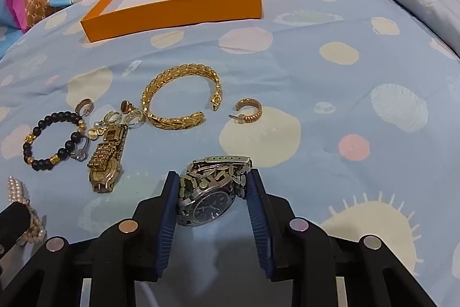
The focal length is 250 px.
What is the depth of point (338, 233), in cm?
10.2
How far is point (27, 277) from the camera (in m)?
0.043
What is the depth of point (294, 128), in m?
0.147
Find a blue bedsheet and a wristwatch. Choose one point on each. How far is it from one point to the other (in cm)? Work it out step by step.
Blue bedsheet: pixel (378, 135), depth ≈ 13.1 cm
Wristwatch: pixel (211, 182), depth ≈ 11.1 cm
Difference in the image plane ≈ 10.5 cm
Depth difference = 13.1 - 11.1 = 2.0 cm
Straight-line distance = √(difference in the image plane² + depth difference²) = √(10.5² + 2.0²) = 10.7 cm
